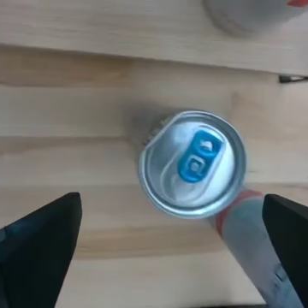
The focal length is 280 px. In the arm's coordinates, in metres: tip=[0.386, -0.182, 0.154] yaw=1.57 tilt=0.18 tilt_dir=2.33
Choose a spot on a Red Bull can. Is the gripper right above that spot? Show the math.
Red Bull can: pixel (192, 162)
Where the gripper would land: (163, 186)
Offset right in the picture ≈ 0.014 m
Offset up in the picture ≈ 0.011 m
Picture right, in the arm's axes = (cos(yaw), sin(yaw)) = (cos(1.57), sin(1.57)) = (0.001, 1.000)
Picture up, in the arm's axes = (-sin(yaw), cos(yaw)) = (-1.000, 0.001)
Move = offset right · picture right + offset up · picture up = 0.014 · (0.001, 1.000) + 0.011 · (-1.000, 0.001) = (-0.011, 0.014) m
Target = tip + move = (0.386, -0.182) + (-0.011, 0.014) = (0.375, -0.168) m
Length of the move = √((-0.011)² + 0.014²) = 0.018 m
Lined up (within 0.02 m)? 0.018 < 0.02, so yes
